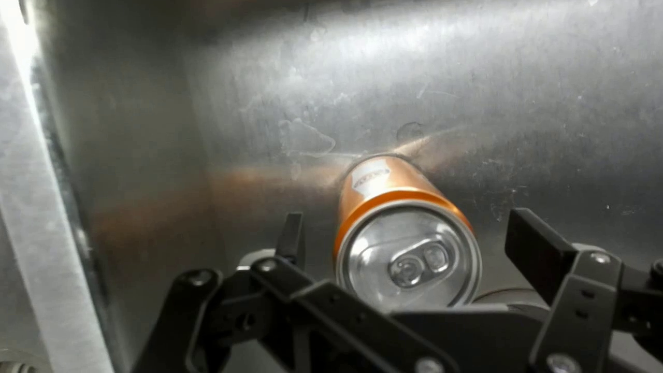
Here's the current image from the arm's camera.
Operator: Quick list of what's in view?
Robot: An orange drink can with a pull tab, black gripper fingers, and shiny metal surfaces around them.
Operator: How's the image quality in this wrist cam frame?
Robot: It's a bit soft and grainy, with bright glare on the metal at the top left.
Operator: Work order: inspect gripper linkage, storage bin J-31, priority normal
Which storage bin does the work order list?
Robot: Bin J-31
Operator: What's the camera depth reading for the orange can at (407,239)?
Robot: Around 16.0 cm.
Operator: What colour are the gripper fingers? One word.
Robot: Black
